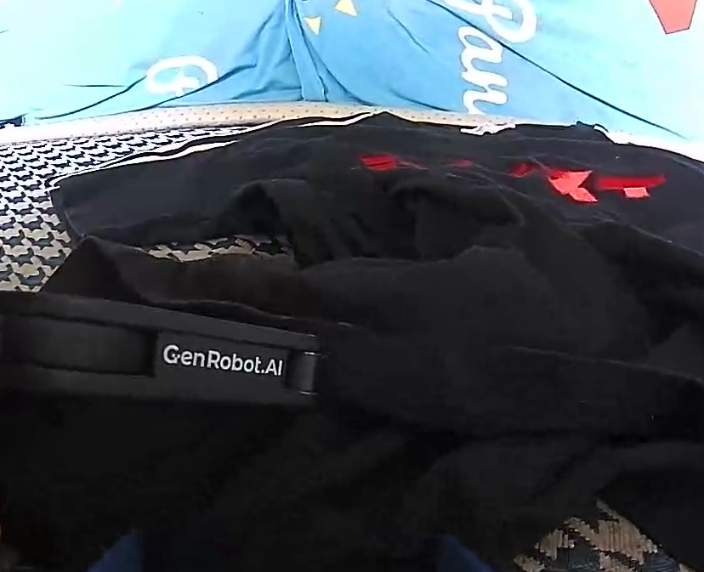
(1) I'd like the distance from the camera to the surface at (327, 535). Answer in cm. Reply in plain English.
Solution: The distance from the camera to the surface at (327, 535) is 14.7 centimetres.
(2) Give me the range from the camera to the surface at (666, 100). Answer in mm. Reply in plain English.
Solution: Seen from the camera, the surface at (666, 100) lies at a depth of 511 millimetres.
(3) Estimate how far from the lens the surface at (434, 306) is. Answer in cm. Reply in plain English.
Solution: In this image, the depth of the surface at (434, 306) is roughly 17.4 centimetres.
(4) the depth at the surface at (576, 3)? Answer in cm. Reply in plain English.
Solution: The camera is separated from the surface at (576, 3) by 51.1 centimetres.
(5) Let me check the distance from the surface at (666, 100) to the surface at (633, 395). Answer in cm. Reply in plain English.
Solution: The Euclidean distance from the surface at (666, 100) to the surface at (633, 395) measures 46.0 centimetres.
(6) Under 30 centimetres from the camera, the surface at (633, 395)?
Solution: yes
